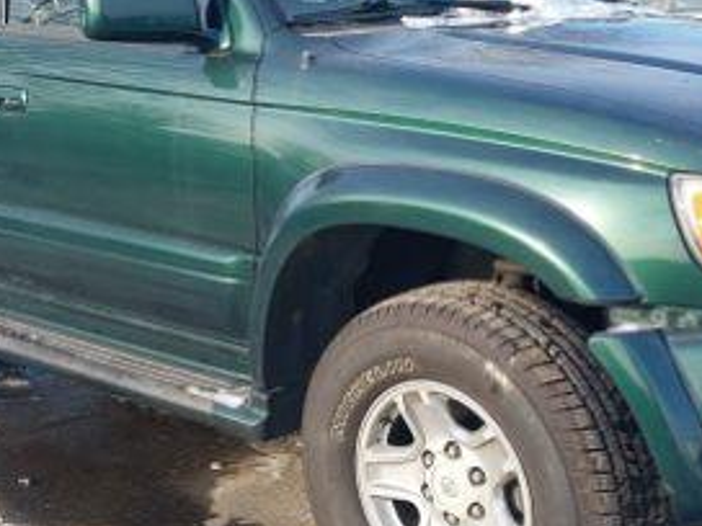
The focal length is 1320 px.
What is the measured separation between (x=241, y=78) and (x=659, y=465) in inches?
54.7

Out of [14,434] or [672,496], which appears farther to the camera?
[14,434]

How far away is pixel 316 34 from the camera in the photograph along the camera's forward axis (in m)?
3.27

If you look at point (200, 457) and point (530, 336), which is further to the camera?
point (200, 457)

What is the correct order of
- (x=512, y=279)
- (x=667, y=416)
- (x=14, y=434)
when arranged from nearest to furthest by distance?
1. (x=667, y=416)
2. (x=512, y=279)
3. (x=14, y=434)

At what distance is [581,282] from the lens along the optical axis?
260 centimetres

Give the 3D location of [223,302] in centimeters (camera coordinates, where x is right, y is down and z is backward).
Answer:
(-32, 10, -336)

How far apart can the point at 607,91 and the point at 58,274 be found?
5.79 ft

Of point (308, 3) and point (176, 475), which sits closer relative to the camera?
point (308, 3)

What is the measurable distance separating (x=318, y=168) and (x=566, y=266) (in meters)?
0.71

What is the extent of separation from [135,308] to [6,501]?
2.77ft

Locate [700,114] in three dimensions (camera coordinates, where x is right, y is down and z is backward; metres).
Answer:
(0.71, -0.30, -2.65)

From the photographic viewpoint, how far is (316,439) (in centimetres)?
314

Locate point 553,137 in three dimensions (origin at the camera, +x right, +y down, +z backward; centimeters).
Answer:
(42, -26, -271)

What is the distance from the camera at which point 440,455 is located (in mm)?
3018

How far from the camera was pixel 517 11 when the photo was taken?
3.70m

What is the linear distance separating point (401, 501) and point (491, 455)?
0.34 m

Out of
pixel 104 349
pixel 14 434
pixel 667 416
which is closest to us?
pixel 667 416

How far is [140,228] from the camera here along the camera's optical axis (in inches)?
139

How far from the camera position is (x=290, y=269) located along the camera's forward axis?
3166 mm

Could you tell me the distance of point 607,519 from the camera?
8.70 ft

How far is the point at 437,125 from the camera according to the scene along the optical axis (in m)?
2.88

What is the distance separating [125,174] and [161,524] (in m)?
1.04
